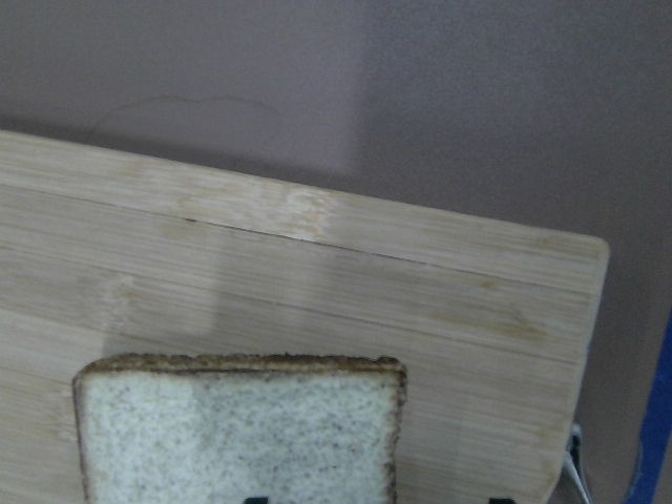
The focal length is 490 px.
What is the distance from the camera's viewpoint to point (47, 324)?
0.578 feet

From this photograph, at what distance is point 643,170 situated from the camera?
0.165 metres

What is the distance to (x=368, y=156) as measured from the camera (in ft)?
0.577

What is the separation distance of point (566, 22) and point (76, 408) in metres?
0.204

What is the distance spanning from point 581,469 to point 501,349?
50mm

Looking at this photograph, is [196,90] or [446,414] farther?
[196,90]

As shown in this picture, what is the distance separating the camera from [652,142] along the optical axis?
0.164 m

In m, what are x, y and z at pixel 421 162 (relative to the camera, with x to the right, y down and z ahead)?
(0.030, -0.032, 0.174)

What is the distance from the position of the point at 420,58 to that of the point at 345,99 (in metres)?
0.030

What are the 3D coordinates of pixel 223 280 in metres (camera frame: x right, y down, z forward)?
(-0.039, 0.010, 0.167)

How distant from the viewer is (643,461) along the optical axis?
16.9 cm

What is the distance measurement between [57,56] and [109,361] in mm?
122

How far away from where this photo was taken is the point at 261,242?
165mm

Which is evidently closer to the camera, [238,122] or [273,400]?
[273,400]

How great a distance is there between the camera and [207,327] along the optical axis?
6.64 inches

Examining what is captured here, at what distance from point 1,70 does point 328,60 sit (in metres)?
0.131

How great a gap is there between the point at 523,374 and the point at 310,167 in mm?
102

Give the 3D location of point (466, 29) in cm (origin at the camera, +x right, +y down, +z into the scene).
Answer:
(4.5, -7.7, 16.9)

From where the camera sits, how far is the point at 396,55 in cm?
17.3

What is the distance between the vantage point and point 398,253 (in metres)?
0.159
